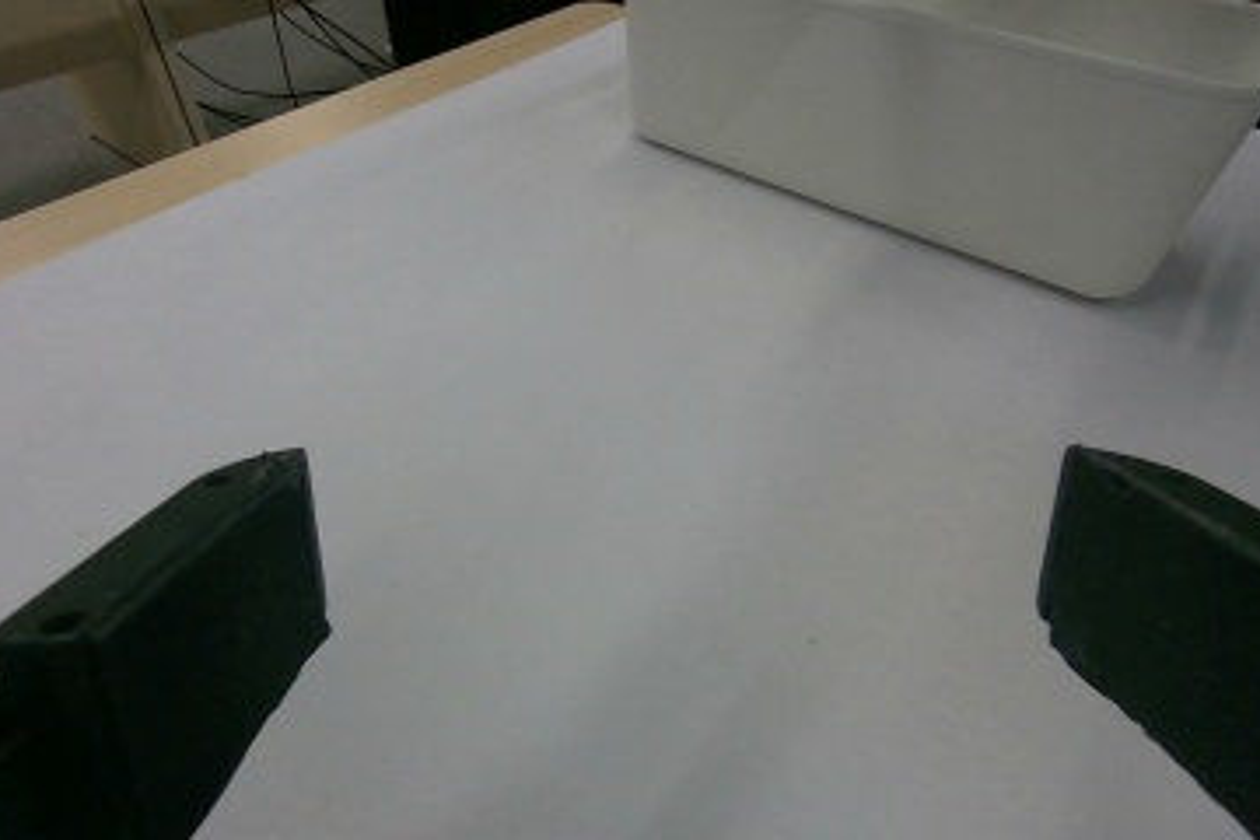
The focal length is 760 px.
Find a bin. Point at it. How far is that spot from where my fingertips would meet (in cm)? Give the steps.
Where the fingertips would meet: pixel (688, 463), depth ≈ 11.2 cm
Bin: pixel (960, 134), depth ≈ 31.1 cm
Ahead = object depth - fingertip depth = 31.1 - 11.2 = 19.9 cm
Right of the fingertips ≈ 13.1 cm
Down from the fingertips ≈ -12.4 cm
Distance = sqrt(ahead^2 + right^2 + down^2) = sqrt(19.9^2 + 13.1^2 + (-12.4)^2) = 26.9 cm
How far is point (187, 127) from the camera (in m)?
1.55
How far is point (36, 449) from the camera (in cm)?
25.5
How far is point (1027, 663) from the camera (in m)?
0.21
